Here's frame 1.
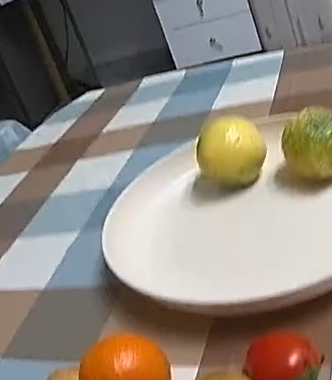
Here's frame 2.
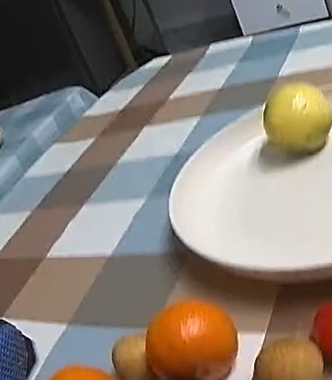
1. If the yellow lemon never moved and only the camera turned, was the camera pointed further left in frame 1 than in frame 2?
no
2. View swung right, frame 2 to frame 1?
yes
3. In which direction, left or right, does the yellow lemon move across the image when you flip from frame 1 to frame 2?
right
